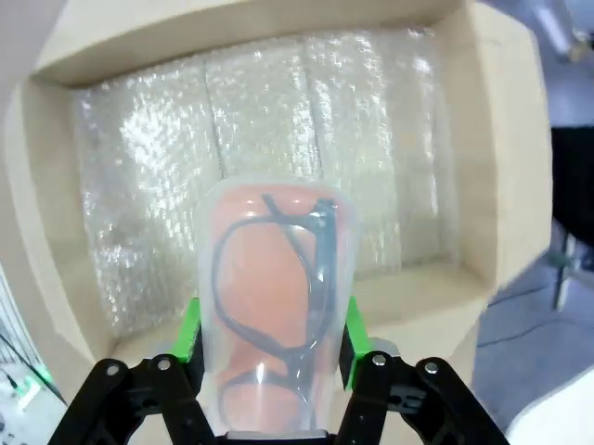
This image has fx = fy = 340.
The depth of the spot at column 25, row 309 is 13.2 inches.
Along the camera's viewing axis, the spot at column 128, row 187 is 11.6 inches out.
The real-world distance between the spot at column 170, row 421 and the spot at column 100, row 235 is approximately 10.5 inches.
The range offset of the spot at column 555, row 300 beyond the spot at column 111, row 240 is 41.8 inches.
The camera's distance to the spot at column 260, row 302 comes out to 5.2 inches.
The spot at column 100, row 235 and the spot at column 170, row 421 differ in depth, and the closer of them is the spot at column 170, row 421.
